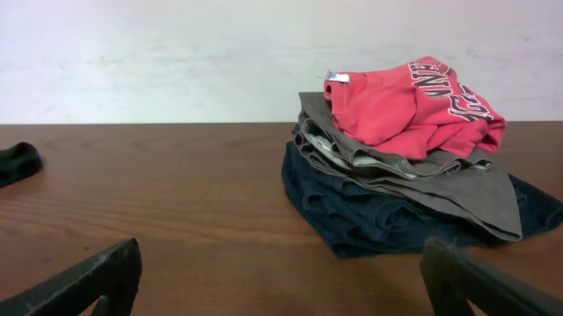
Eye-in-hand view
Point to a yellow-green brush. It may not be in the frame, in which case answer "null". null
